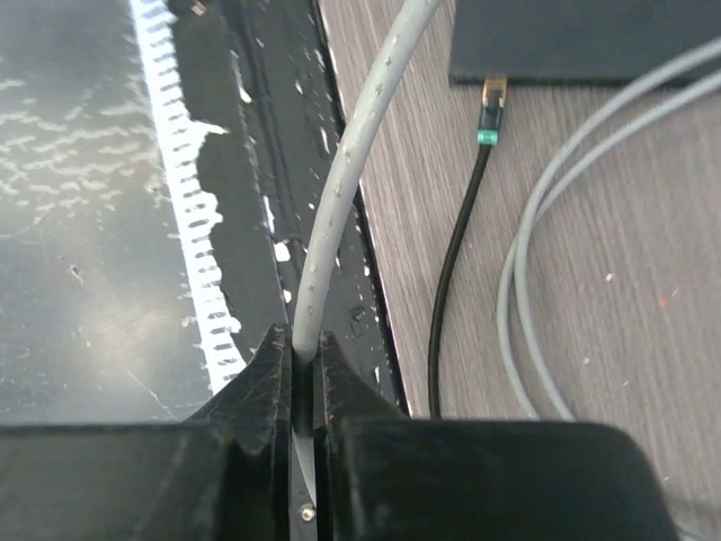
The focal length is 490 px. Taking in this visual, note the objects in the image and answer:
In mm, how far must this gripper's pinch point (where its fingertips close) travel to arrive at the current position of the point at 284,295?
177

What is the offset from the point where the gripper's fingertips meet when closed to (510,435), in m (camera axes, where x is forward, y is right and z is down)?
(-0.113, 0.028, -0.008)

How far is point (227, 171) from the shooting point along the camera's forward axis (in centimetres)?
32.5

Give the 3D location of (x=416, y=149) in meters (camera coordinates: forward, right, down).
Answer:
(0.304, 0.033, -0.074)

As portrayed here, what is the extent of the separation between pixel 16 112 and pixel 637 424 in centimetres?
47.9

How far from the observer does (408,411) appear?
0.31 metres

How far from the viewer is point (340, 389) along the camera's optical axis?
0.09 m

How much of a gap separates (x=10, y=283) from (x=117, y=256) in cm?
10.6

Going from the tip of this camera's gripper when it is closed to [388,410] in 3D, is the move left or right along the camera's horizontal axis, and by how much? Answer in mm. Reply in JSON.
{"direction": "right", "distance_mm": 22}

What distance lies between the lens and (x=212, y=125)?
1.070 ft

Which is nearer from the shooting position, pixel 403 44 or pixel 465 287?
pixel 403 44

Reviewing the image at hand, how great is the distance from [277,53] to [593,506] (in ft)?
1.09

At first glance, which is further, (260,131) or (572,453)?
(260,131)

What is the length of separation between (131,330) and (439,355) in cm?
22.1

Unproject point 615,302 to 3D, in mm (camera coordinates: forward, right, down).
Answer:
(287, 143, 18)

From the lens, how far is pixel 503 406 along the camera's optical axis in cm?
30.0

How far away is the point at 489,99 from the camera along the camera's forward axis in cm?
27.8

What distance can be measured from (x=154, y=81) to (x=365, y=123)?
290mm

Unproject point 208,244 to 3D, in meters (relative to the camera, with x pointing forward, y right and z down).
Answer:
(0.330, -0.105, -0.018)

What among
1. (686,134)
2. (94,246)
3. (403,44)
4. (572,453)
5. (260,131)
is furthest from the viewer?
(94,246)

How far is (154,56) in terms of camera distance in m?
0.33

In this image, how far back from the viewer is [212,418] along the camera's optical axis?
3.14 inches

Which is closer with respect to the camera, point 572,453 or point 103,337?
point 572,453

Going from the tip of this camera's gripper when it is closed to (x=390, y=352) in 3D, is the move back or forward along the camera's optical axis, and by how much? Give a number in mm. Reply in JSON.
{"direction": "forward", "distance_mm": 166}

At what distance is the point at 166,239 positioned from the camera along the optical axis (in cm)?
33.6

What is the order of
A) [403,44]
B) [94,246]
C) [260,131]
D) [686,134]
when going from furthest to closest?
1. [94,246]
2. [260,131]
3. [686,134]
4. [403,44]

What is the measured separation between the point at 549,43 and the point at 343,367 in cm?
23.7
